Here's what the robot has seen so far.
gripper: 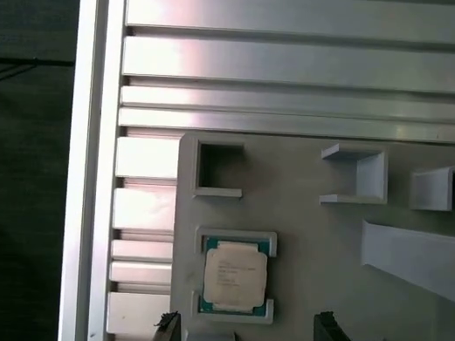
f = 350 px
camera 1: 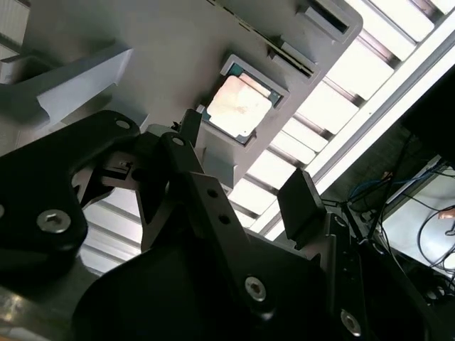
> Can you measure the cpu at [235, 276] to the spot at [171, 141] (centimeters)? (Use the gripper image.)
approximately 11.2 cm
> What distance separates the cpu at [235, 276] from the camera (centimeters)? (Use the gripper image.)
approximately 24.0 cm
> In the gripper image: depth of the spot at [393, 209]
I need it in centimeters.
approximately 26.1 cm
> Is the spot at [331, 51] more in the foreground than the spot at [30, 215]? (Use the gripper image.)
yep
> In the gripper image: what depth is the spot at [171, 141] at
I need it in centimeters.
approximately 26.9 cm
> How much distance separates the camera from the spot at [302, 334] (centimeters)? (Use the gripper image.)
approximately 25.2 cm
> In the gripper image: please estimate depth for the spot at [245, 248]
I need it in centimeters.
approximately 24.2 cm
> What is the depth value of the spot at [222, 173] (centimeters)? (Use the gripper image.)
approximately 26.1 cm
